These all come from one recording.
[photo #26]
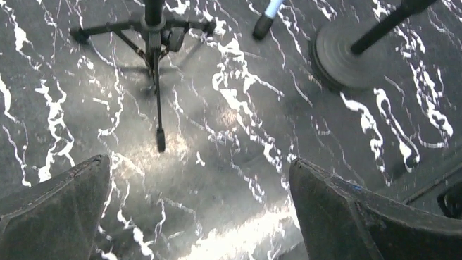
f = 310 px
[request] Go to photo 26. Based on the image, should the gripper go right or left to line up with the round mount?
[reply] Right
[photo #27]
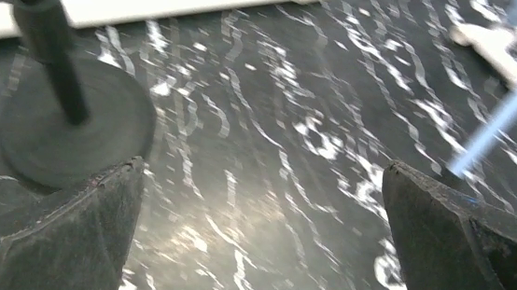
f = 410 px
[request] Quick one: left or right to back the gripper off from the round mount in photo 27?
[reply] Right
